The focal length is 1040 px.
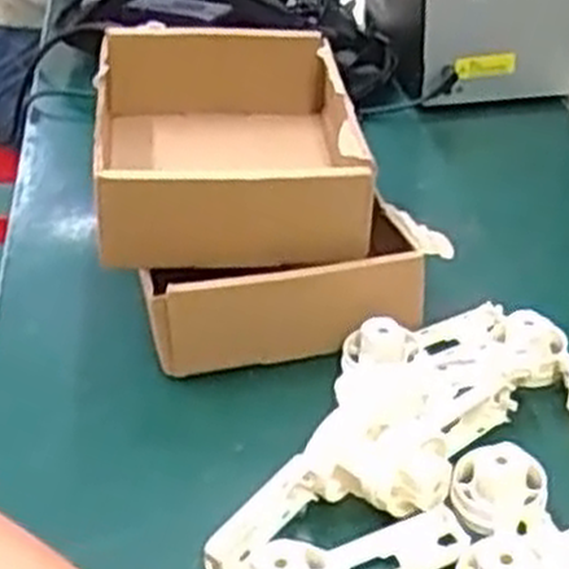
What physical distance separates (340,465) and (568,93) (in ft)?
1.498

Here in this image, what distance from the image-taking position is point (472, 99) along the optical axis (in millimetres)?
767

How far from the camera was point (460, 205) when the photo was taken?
0.671m

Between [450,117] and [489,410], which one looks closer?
[489,410]

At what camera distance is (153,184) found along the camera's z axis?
1.566ft

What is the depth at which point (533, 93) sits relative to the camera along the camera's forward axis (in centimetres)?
76.8

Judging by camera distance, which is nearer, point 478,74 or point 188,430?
point 188,430

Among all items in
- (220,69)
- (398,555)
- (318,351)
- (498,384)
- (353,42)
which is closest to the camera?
(398,555)

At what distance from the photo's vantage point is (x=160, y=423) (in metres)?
0.509

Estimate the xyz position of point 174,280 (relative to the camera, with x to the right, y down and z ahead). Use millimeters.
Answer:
(-51, -2, 485)

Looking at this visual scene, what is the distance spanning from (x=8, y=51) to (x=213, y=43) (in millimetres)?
750

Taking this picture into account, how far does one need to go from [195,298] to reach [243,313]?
0.080 feet

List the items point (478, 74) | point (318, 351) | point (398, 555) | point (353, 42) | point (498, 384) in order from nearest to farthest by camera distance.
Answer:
point (398, 555), point (498, 384), point (318, 351), point (478, 74), point (353, 42)

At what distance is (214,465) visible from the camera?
478 mm

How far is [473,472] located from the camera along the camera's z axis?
42.5cm

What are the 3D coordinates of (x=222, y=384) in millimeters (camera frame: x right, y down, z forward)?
(-30, 49, 512)

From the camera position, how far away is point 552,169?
2.338ft

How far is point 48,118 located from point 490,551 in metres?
0.529

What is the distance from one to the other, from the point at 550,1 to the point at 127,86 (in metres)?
0.317

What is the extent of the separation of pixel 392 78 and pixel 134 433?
398 mm

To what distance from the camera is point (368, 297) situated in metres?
0.505

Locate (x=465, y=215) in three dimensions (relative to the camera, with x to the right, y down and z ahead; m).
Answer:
(0.116, -0.044, 0.654)

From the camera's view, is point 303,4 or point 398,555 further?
point 303,4
